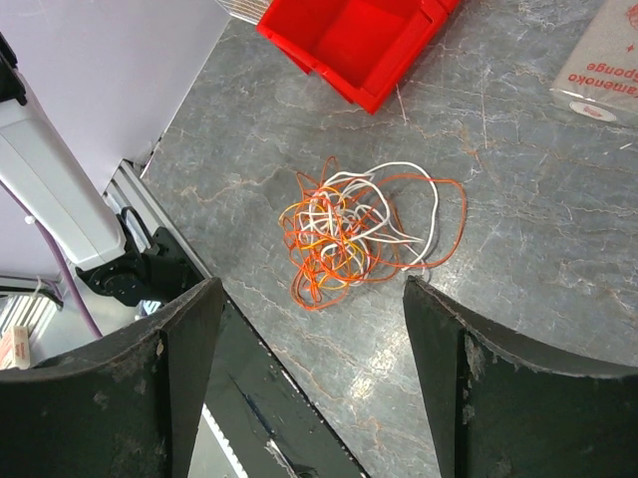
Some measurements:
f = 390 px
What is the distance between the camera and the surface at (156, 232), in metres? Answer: approx. 0.607m
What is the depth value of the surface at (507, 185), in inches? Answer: approx. 13.4in
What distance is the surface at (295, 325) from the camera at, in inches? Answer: approx. 17.2in
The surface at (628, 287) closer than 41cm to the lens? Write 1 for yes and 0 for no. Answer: 1
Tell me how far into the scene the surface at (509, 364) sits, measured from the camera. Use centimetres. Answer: approx. 7.1cm
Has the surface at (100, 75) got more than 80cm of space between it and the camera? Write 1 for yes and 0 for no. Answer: 0
